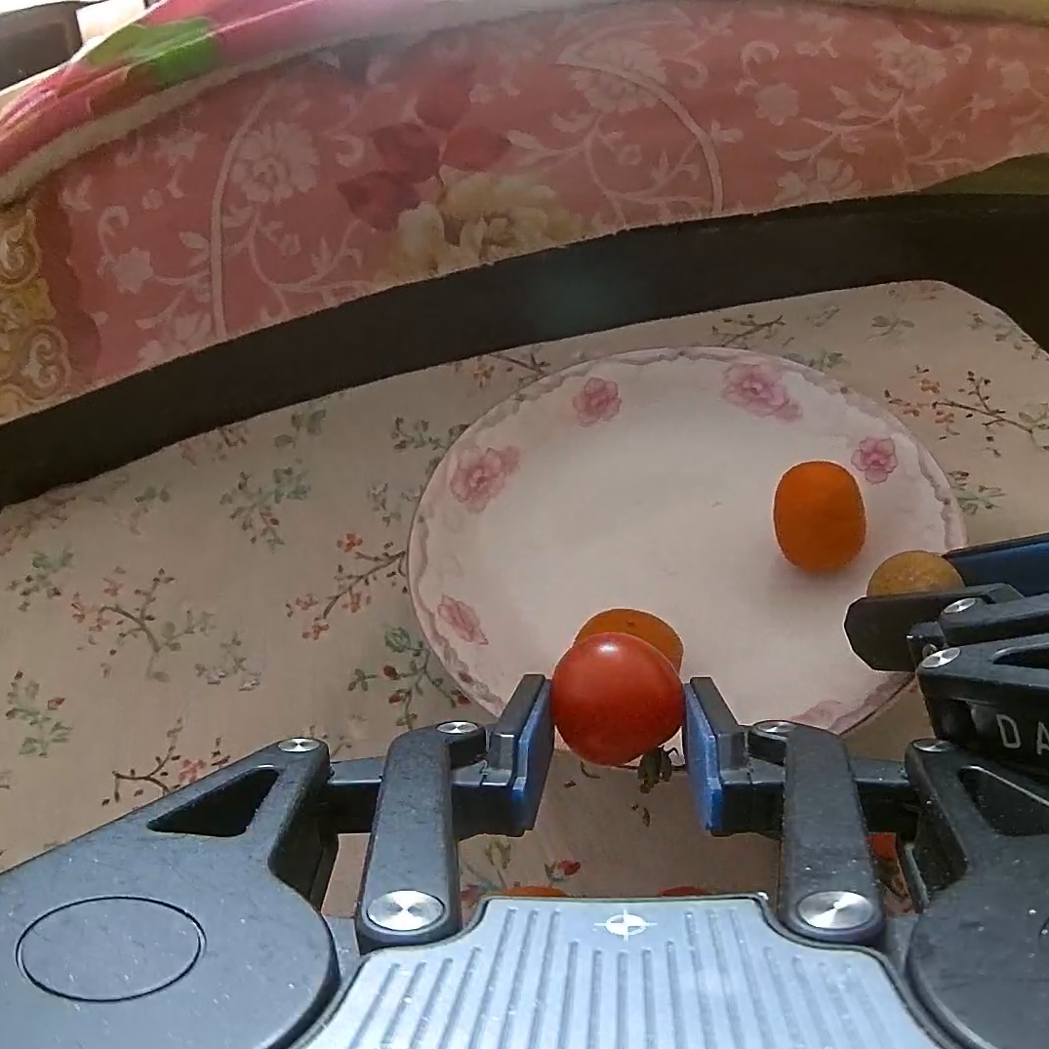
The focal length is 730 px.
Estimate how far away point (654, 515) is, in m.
0.271
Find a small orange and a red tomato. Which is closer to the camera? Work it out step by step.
Small orange: pixel (819, 507), depth ≈ 22.5 cm
Red tomato: pixel (618, 702), depth ≈ 14.0 cm
Depths: 14.0 < 22.5
Closer: red tomato
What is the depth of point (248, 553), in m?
0.279
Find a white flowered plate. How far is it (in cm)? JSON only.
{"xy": [624, 481], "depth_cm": 28.2}
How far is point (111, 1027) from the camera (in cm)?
3.7
